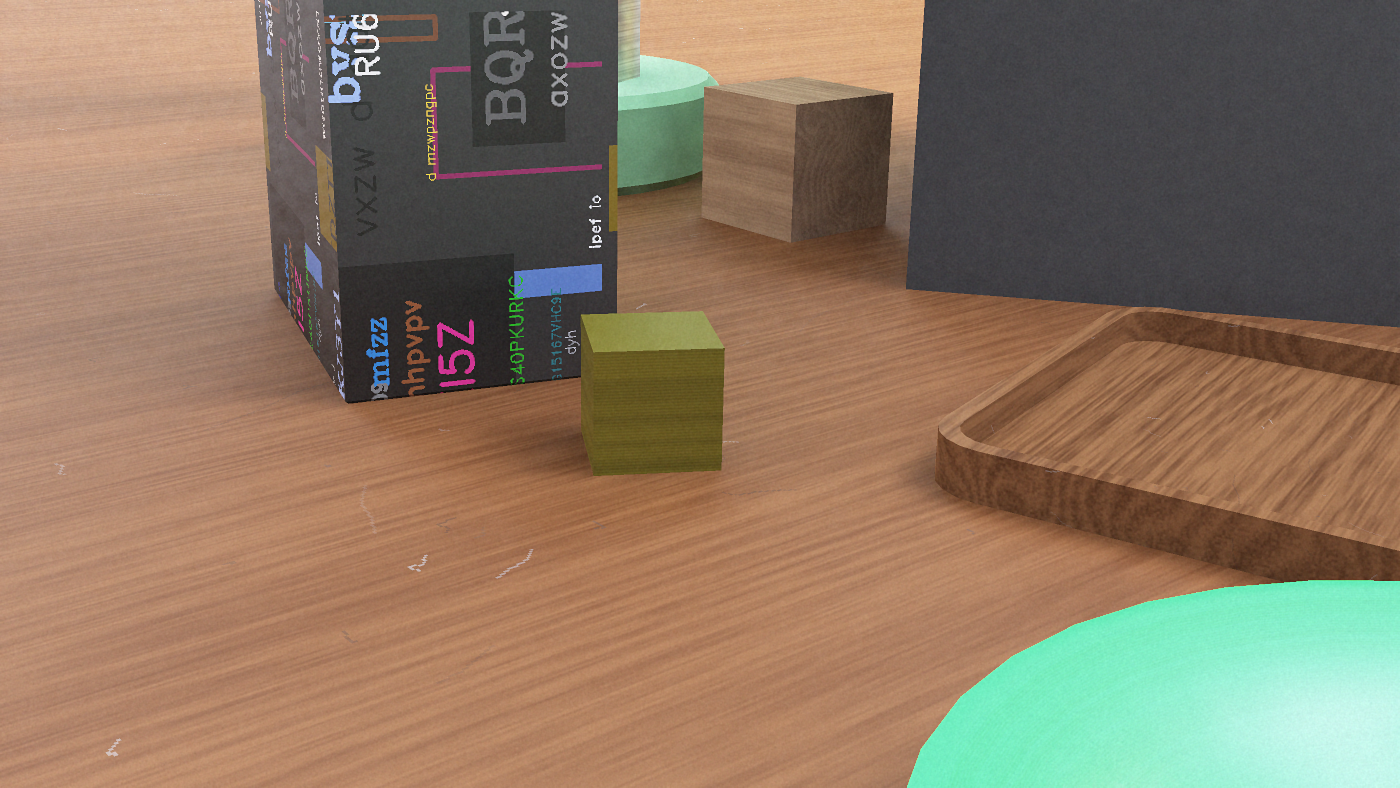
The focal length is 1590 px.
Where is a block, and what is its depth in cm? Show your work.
Position in the image: (651, 393)
Edges: (653, 313), (653, 473)
Apparent size = 473 - 313 = 160 px
Real size ≈ 3.4 cm
Distance from the camera = focal length × real size / apparent size = 1590 × 3.4 / 160 = 33.8 cm
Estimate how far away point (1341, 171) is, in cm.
41.8
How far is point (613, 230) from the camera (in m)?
0.365
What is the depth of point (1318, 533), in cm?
27.2
